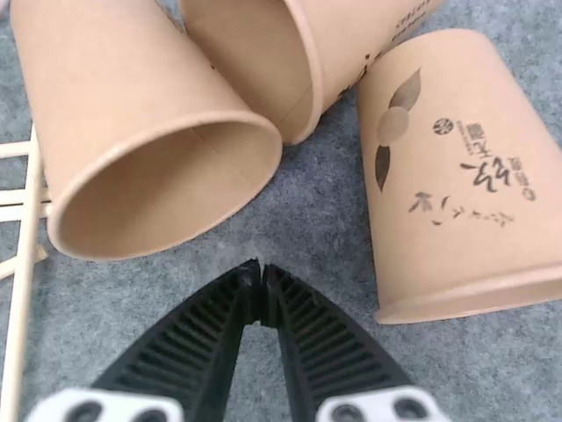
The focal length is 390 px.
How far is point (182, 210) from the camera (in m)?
0.157
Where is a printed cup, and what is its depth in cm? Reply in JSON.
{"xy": [448, 176], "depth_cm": 10.9}
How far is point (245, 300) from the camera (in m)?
0.118
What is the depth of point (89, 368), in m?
0.143
